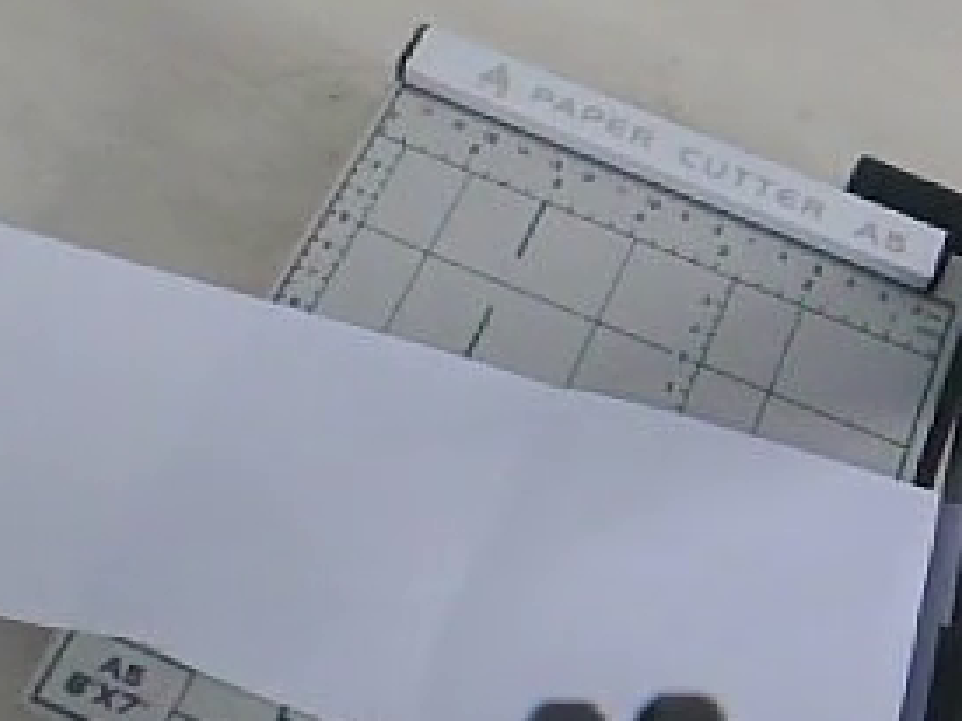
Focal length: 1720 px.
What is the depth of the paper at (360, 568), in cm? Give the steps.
Real span ~ 10.0 cm
Edge pixels: (320, 712), (422, 348)
Span in pixels = sqrt((422 - 320)**2 + (712 - 348)**2) = 378 px
Distance from the camera = focal length * real span / span in pixels = 1720 * 10.0 / 378 = 45.5 cm
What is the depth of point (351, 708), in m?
0.41
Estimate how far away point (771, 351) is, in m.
0.47
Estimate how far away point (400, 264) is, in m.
0.47
